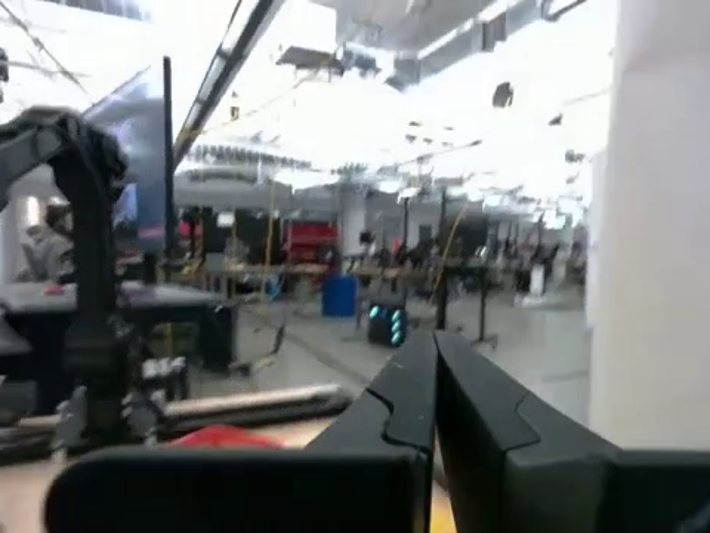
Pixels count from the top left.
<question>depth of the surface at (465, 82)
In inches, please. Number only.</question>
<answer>166.0</answer>
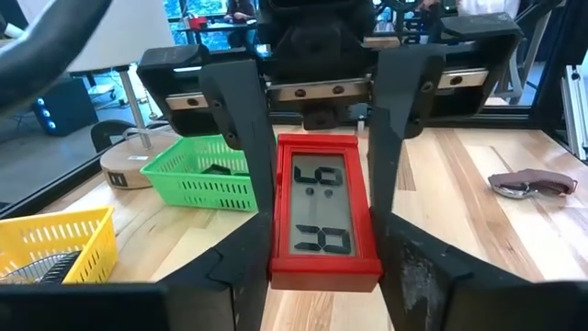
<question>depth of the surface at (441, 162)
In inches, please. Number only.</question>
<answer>17.2</answer>
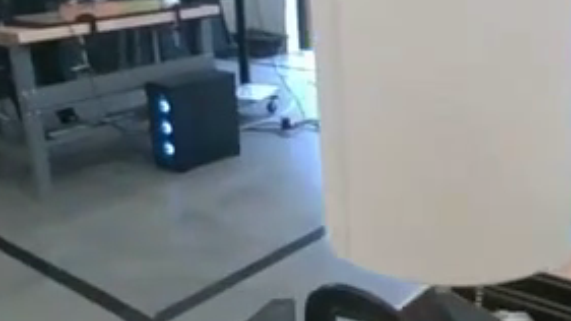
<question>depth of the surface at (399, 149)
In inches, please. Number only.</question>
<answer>13.7</answer>
